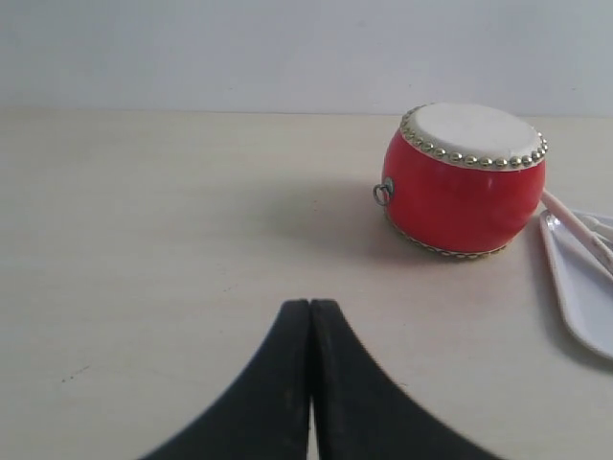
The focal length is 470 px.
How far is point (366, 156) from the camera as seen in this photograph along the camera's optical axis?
1.913 ft

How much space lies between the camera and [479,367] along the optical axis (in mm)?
330

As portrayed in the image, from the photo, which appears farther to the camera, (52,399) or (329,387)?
(52,399)

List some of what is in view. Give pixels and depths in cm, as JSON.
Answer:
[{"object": "drum", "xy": [465, 181], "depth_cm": 37.5}]

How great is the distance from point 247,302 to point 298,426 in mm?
307

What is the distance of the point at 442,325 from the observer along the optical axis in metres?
0.360

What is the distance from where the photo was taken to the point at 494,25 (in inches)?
25.15

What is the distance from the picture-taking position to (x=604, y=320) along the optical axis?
37.2 cm

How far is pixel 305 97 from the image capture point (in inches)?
26.52

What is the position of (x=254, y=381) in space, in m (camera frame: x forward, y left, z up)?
(0.080, 0.009, -0.029)

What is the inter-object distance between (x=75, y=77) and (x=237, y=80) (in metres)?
0.210

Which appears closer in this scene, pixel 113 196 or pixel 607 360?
pixel 607 360

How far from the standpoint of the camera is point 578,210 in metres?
0.503

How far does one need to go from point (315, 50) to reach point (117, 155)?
290mm

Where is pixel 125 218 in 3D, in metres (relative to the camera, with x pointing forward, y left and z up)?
(0.451, 0.170, -0.009)

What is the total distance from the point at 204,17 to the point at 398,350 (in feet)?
1.547

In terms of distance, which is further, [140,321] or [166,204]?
[166,204]

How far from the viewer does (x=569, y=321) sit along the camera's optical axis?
0.362 metres
